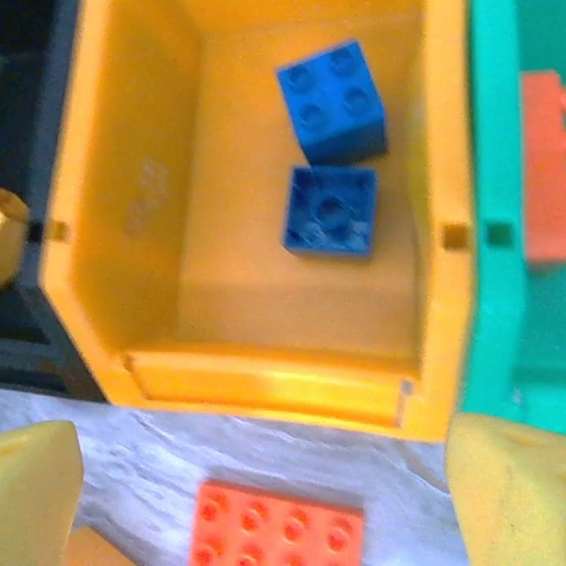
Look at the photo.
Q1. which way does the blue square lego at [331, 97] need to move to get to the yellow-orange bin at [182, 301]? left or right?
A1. left

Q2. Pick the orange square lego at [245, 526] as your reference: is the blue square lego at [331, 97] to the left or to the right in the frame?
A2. right

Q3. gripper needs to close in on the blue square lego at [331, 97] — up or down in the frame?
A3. up

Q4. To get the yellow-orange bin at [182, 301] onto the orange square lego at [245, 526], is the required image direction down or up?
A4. down

